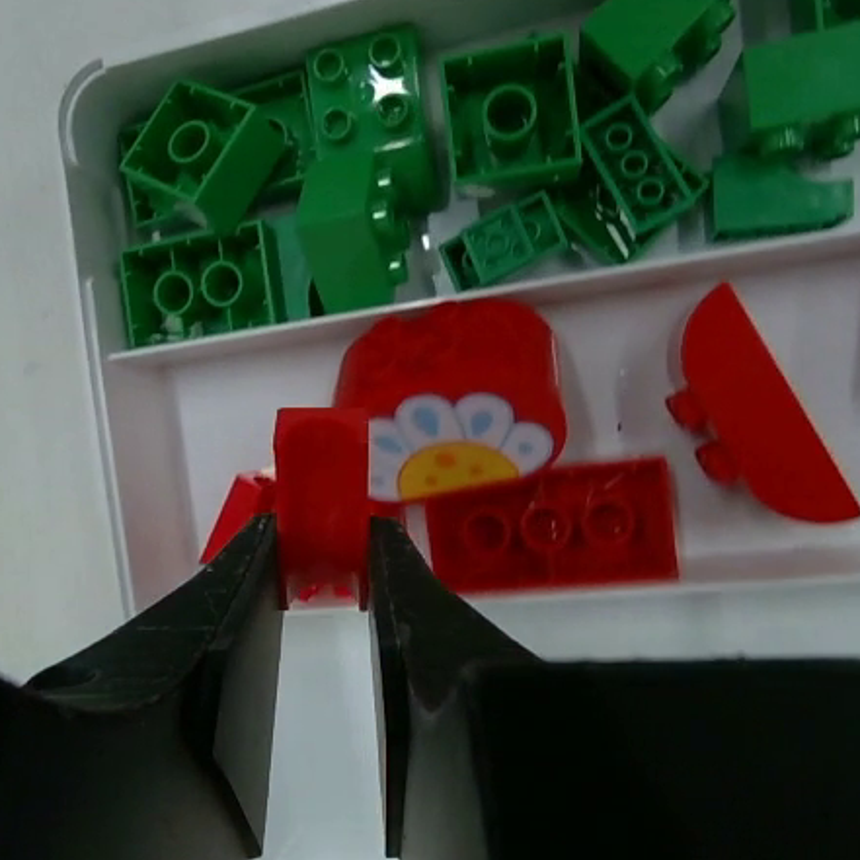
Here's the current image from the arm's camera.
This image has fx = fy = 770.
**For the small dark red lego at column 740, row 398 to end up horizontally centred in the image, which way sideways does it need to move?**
Left.

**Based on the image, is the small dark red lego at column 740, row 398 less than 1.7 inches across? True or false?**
True.

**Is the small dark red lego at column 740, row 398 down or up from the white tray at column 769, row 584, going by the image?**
Up.

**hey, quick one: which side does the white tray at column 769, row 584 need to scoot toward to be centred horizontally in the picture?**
Left.

